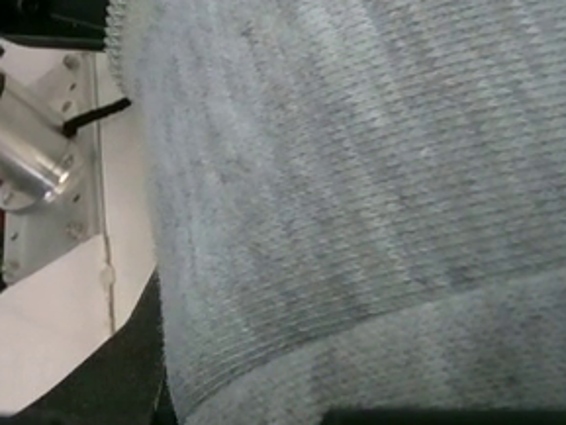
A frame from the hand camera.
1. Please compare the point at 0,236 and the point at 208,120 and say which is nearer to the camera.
The point at 208,120.
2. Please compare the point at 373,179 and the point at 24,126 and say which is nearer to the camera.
The point at 373,179.
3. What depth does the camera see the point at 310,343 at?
6.5 centimetres.
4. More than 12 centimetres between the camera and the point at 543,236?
No.
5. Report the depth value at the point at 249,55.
7.3 centimetres.
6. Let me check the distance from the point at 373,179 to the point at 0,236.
54.4 centimetres.
